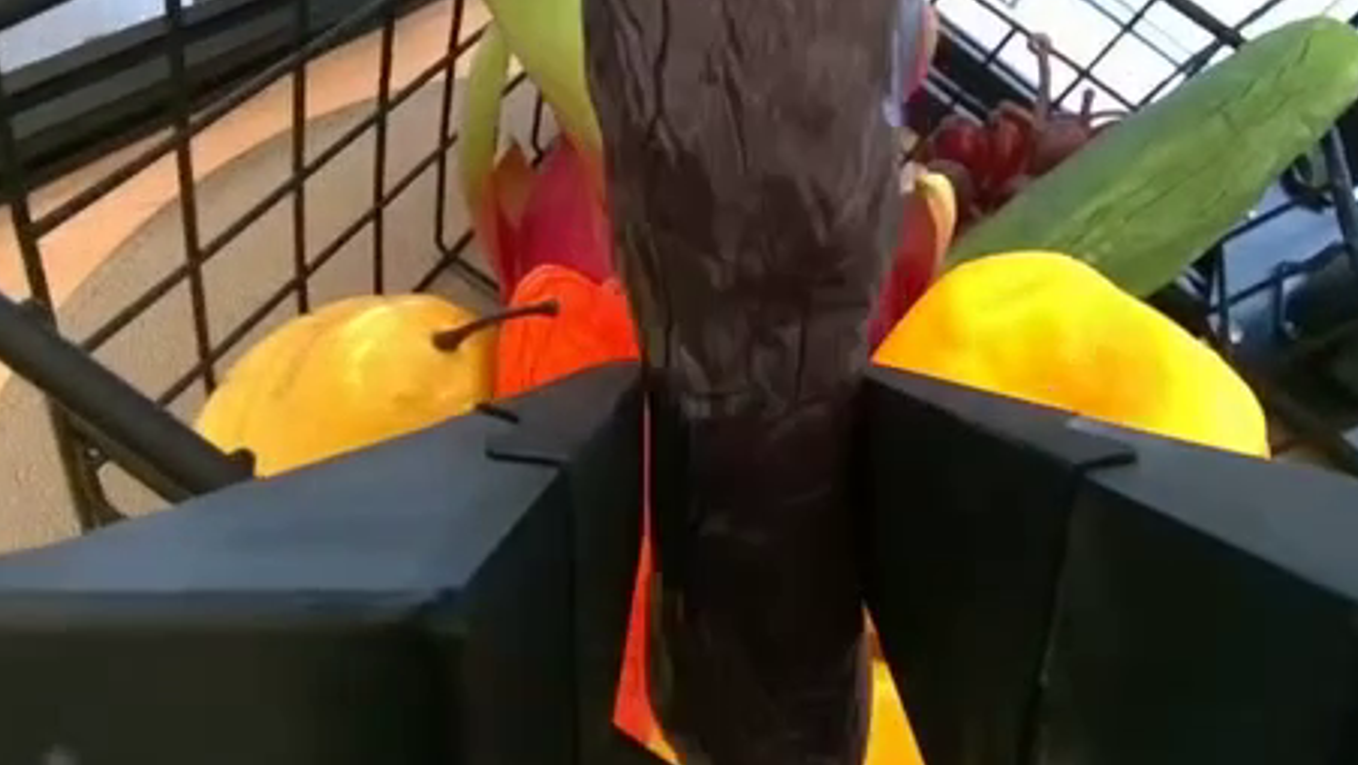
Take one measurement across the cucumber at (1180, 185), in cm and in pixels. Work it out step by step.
Physical size ≈ 3.9 cm
Opposite edges: (1131, 116), (1218, 239)
Size in pixels = √((1218 − 1131)² + (239 − 116)²) = 151 px
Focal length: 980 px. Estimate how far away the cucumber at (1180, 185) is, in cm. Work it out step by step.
Distance = focal length × physical size ÷ size in pixels = 980 × 3.9 ÷ 151 = 25.3 cm
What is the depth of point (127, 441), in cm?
10.1
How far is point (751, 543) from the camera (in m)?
0.10
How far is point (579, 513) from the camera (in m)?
0.07
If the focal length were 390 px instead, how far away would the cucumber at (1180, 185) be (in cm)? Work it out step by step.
Distance = focal length × physical size ÷ size in pixels = 390 × 3.9 ÷ 151 = 10.1 cm
